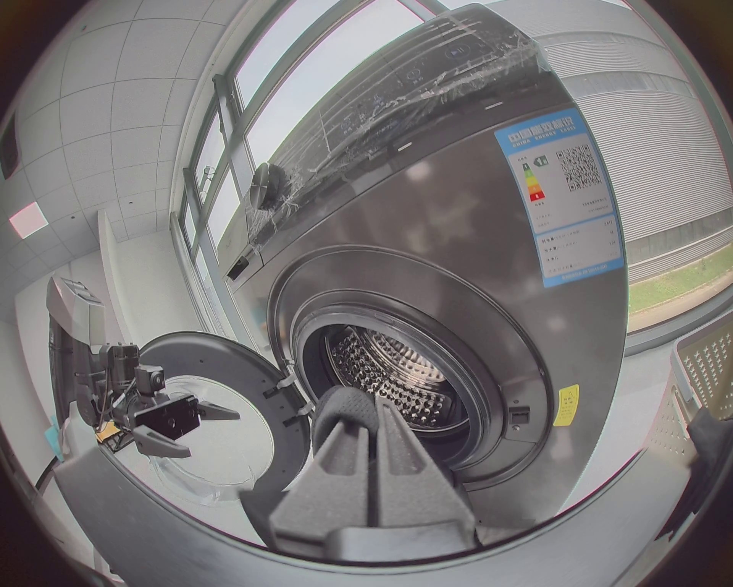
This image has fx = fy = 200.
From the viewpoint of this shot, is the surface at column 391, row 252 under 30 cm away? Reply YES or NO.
YES
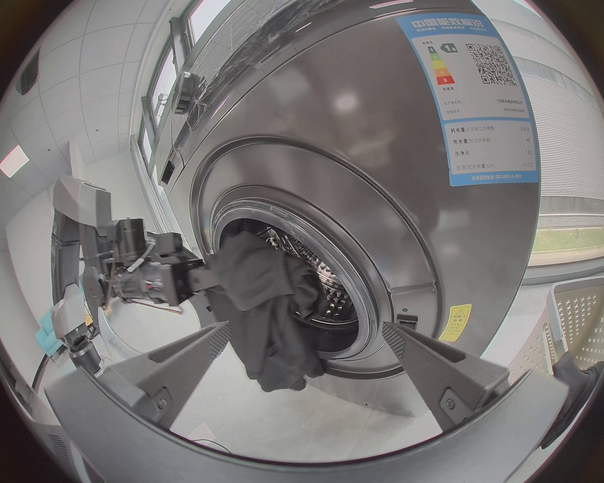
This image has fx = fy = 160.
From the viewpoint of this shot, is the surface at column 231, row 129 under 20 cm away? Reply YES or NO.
YES
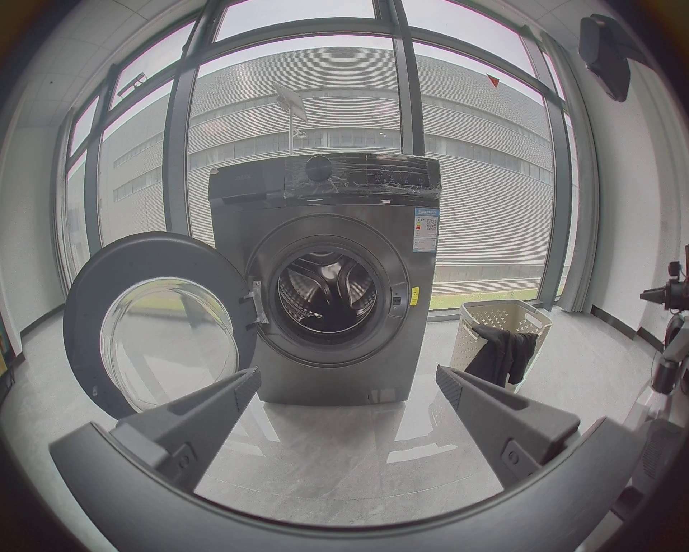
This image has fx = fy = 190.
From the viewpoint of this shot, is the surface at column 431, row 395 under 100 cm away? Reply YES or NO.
YES
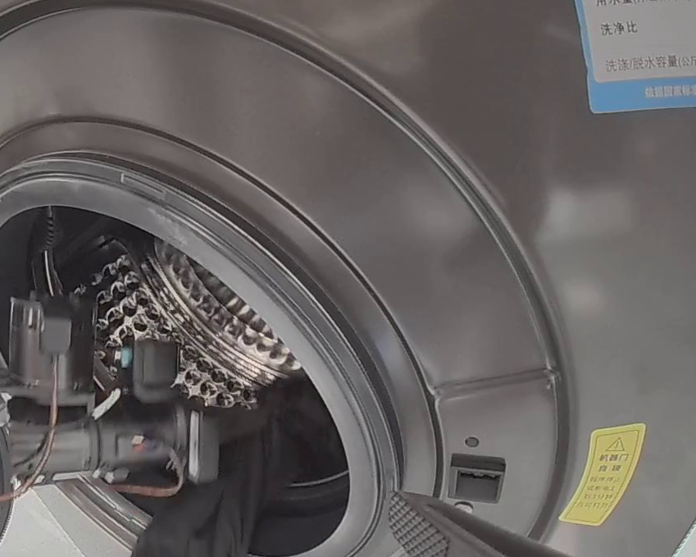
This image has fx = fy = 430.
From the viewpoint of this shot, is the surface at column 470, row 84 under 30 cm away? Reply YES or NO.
YES
